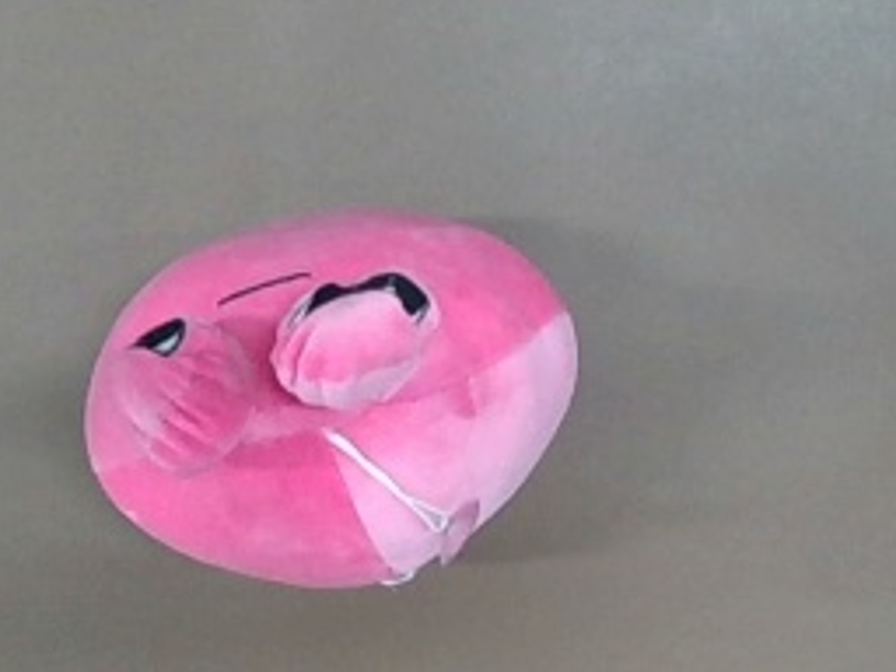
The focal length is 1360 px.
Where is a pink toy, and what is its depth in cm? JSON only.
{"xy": [327, 390], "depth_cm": 41.9}
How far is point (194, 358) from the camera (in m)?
0.426
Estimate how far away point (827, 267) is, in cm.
60.4
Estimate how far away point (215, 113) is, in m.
0.591
